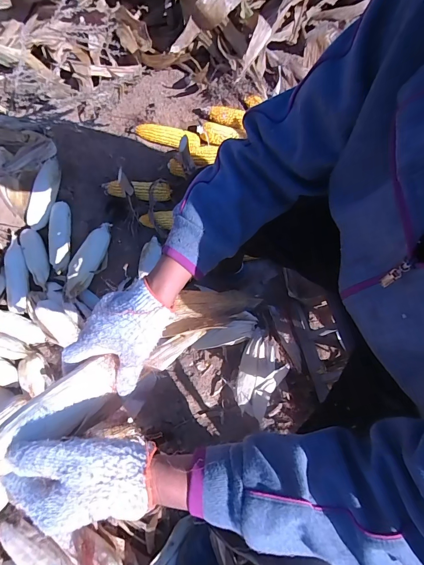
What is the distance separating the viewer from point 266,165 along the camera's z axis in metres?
0.344

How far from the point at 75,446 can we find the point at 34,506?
4.8cm

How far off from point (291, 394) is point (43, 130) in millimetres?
784

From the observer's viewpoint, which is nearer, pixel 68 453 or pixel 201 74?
pixel 68 453

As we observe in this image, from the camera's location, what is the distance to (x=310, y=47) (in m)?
0.902

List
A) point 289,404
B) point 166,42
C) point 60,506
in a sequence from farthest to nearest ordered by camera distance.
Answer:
point 166,42 → point 289,404 → point 60,506

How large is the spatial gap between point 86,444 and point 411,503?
0.258m

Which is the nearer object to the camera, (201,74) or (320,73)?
(320,73)

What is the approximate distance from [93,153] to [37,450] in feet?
2.781

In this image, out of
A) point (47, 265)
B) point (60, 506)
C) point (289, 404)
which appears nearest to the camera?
point (60, 506)

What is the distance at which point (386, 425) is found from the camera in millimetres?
281

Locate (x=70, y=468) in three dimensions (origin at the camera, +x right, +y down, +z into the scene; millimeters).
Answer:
(-115, 151, 258)

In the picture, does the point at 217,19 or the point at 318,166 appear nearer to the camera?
the point at 318,166

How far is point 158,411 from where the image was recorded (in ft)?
2.438

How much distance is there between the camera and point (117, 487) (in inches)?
10.38

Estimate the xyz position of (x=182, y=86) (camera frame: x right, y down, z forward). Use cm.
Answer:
(-9.2, -60.7, 98.3)

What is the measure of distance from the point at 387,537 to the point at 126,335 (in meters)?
0.282

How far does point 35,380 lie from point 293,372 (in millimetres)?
607

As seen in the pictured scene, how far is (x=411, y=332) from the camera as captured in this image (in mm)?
259

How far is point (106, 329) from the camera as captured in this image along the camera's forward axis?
13.92 inches

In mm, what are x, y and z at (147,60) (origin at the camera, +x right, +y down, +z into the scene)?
(-205, -711, 1016)

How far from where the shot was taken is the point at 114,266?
2.908 ft

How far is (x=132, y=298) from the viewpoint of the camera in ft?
1.182
